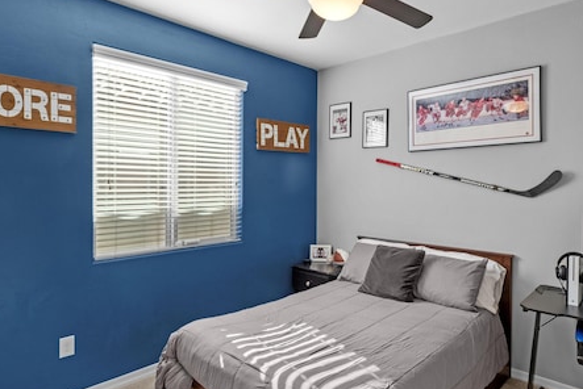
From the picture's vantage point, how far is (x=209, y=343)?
2161 mm

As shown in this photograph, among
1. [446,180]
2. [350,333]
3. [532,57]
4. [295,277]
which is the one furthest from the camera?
[295,277]

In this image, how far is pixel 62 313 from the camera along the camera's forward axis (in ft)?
8.78

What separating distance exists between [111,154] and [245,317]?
58.9 inches

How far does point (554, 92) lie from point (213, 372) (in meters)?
2.83

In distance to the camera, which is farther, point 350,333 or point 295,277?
point 295,277

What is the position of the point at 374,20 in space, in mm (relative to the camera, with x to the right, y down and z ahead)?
(649, -1351, 2893)

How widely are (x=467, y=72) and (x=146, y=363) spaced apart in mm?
3390

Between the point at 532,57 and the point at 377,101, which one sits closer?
the point at 532,57

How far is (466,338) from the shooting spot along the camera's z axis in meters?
2.23

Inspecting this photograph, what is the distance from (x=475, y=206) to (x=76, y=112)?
2.98 metres

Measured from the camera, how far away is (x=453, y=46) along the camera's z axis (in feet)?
10.1

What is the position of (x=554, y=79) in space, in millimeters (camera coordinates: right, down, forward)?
(1886, -824, 2556)

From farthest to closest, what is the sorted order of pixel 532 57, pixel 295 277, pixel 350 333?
1. pixel 295 277
2. pixel 532 57
3. pixel 350 333

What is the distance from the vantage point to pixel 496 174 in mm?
2876

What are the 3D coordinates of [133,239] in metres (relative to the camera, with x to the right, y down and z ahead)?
(-1.16, 0.33, 3.03)

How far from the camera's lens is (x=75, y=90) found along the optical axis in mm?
2660

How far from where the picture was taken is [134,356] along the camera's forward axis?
9.87 ft

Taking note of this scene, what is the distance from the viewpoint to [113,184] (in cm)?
291

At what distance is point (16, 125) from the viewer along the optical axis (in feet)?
8.02

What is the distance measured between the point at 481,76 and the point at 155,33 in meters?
2.57

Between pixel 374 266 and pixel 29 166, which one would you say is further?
pixel 374 266

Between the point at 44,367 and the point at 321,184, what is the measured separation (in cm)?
277
